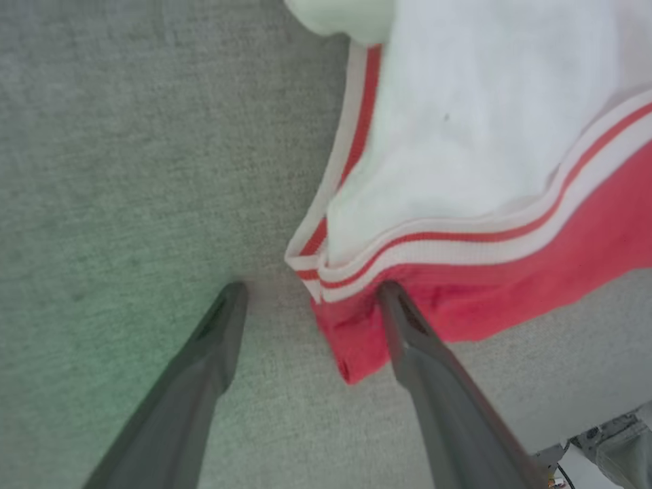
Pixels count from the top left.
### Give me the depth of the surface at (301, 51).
I'd say 3.1 in.

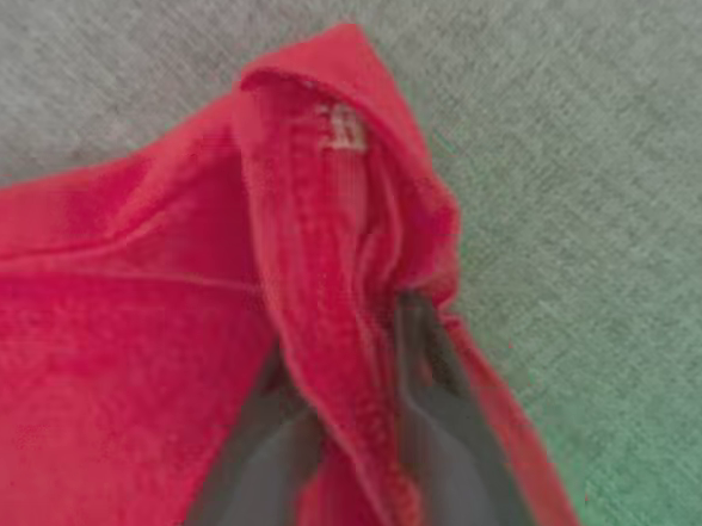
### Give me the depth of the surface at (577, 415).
I'd say 4.0 in.

